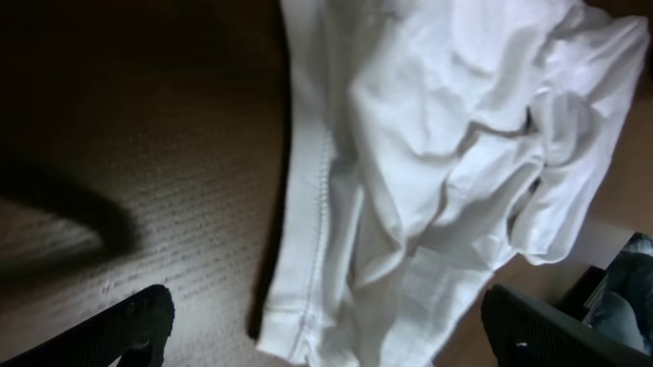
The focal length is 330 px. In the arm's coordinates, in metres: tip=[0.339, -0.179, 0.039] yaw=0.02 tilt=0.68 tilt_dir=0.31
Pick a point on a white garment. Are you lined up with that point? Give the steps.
White garment: at (443, 184)
Where the gripper would land if lowered straight down: (250, 240)
Error right in the image ≈ 0.104 m
Error up in the image ≈ 0.011 m
Image right, in the arm's axes = (cos(yaw), sin(yaw)) = (cos(0.02), sin(0.02)) = (1.000, 0.020)
Image up, in the arm's axes = (-sin(yaw), cos(yaw)) = (-0.020, 1.000)
Move = error right · image right + error up · image up = 0.104 · (1.000, 0.020) + 0.011 · (-0.020, 1.000) = (0.104, 0.013) m
Target = tip + move = (0.339, -0.179) + (0.104, 0.013) = (0.443, -0.166) m
Distance to move = √(0.104² + 0.013²) = 0.105 m
Lined up (within 0.02 m)? 0.105 ≥ 0.02, so no
